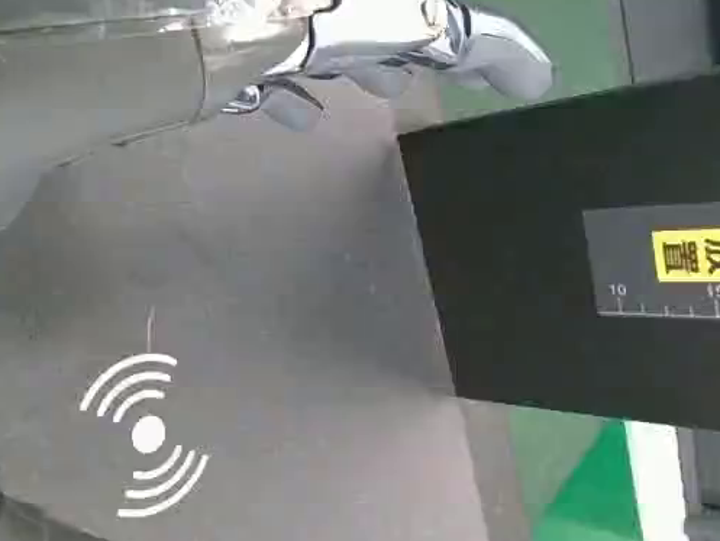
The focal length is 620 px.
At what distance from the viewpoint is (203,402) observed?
23.0 cm

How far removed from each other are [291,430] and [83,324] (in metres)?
0.099

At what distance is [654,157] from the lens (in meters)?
0.231

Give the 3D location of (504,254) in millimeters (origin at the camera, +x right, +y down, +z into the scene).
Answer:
(68, -8, 289)

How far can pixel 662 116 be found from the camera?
8.86 inches

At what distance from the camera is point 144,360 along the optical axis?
0.695 feet

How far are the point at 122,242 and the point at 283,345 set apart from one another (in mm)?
81

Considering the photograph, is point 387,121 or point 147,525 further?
point 387,121

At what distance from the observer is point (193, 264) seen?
22.4 centimetres

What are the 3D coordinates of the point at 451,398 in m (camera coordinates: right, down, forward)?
(0.050, 0.069, 0.336)

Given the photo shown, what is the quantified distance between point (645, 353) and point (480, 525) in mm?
159

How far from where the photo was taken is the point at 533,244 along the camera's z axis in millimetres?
277

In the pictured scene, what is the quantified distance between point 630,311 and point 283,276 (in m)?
0.146

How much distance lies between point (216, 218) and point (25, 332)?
0.075m

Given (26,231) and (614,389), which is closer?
(26,231)

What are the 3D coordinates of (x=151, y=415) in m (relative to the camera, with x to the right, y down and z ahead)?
(-0.070, 0.049, 0.215)

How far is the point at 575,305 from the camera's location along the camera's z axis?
272 millimetres

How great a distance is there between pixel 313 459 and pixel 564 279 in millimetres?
134

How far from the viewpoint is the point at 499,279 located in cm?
29.5

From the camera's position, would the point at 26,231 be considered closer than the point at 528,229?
Yes

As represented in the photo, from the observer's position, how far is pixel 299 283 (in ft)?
0.864
